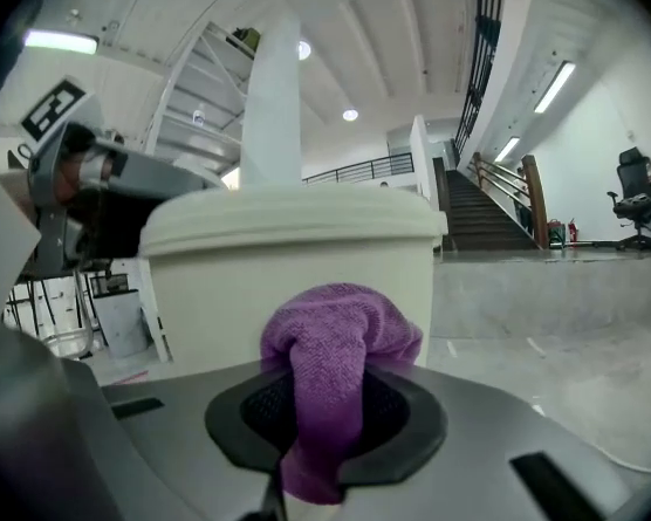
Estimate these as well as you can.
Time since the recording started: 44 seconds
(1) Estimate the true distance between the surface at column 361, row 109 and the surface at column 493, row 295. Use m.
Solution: Approximately 8.36 metres.
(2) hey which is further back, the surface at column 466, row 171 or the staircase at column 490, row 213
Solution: Probably the surface at column 466, row 171.
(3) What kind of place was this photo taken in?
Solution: It was taken indoors in a large, bright, white-walled space with a high ceiling and an upper level.
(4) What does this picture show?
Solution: A gripper holds a purple cloth in front of a cream container with a lid, in a large white room with stairs and an office chair in the background.
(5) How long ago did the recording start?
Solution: 44 seconds ago
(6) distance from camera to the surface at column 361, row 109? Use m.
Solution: Estimated at 5.91 metres.
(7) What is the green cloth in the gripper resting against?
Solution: There is no green cloth in the gripper; the cloth there is purple.
